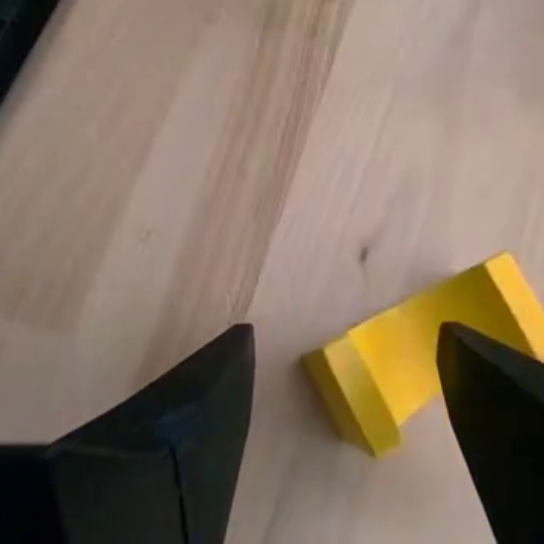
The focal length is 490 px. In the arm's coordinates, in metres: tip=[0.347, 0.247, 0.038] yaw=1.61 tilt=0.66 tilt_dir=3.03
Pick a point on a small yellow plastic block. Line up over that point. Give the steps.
Small yellow plastic block: at (375, 367)
Spot straight below the gripper: (334, 361)
Gap right in the image ≈ 0.012 m
Gap up in the image ≈ 0.000 m
Image right, in the arm's axes = (cos(yaw), sin(yaw)) = (cos(1.61), sin(1.61)) = (-0.039, 0.999)
Image up, in the arm's axes = (-sin(yaw), cos(yaw)) = (-0.999, -0.039)
Move = gap right * image right + gap up * image up = 0.012 * (-0.039, 0.999) + 0.000 * (-0.999, -0.039) = (0.000, 0.012) m
Target = tip + move = (0.347, 0.247) + (0.000, 0.012) = (0.347, 0.259) m
Distance to move = sqrt(0.000^2 + 0.012^2) = 0.012 m
Already lined up (within 0.02 m)? 0.012 < 0.02, so yes
